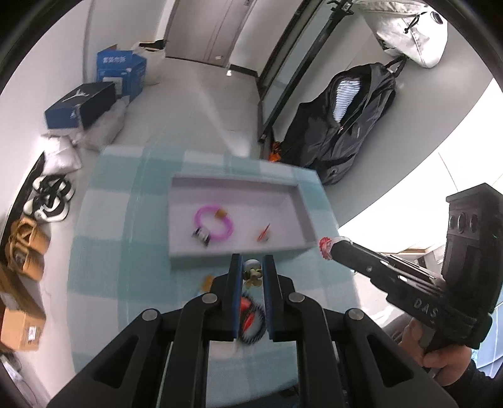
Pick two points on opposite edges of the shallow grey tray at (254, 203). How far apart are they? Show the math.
Real size ~ 19.3 cm
Edges: (168, 216), (308, 214)
Size in pixels = sqrt((308 - 168)**2 + (216 - 214)**2) = 140 px
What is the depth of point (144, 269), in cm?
19.9
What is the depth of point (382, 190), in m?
0.421
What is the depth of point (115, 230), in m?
0.204
